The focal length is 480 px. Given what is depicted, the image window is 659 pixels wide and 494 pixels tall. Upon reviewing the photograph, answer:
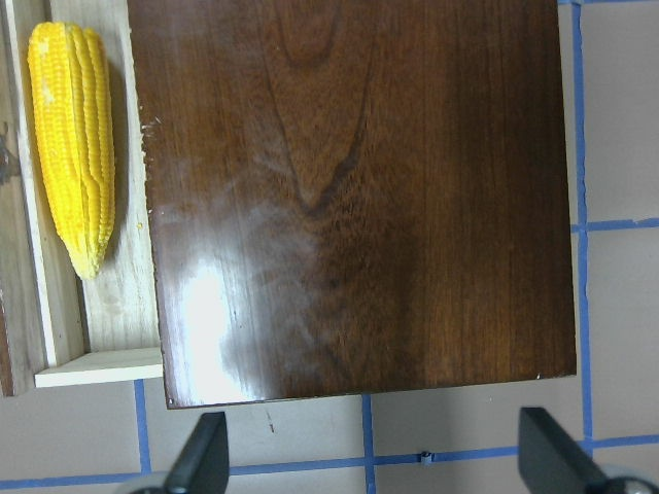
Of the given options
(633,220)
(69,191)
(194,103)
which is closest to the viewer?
(194,103)

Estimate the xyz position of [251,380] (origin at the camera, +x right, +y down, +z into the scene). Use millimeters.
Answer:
(-51, 79, 286)

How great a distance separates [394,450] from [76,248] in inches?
15.30

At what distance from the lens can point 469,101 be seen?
27.9 cm

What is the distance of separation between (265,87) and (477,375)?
210 mm

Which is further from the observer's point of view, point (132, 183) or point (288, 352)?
point (132, 183)

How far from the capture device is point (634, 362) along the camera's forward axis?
542 mm

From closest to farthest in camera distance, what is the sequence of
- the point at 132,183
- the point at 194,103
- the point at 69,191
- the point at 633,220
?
the point at 194,103 < the point at 69,191 < the point at 132,183 < the point at 633,220

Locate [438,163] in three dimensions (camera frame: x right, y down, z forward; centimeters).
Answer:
(5.8, -4.9, 28.1)

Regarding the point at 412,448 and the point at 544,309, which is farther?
the point at 412,448

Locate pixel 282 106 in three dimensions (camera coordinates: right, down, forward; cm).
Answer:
(-3.2, -8.1, 27.7)

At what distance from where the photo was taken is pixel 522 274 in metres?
0.28

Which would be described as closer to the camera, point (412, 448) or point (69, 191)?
point (69, 191)

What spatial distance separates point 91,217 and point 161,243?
0.12 meters

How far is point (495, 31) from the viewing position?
0.28 meters

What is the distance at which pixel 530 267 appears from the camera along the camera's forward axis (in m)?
0.28

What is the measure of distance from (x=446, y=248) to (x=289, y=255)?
92 millimetres

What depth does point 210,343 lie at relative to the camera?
11.21 inches

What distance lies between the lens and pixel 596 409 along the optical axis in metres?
0.55

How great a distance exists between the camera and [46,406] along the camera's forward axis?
0.53 m

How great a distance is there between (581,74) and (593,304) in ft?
0.81

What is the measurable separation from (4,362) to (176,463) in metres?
0.29

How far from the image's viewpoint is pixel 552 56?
279mm
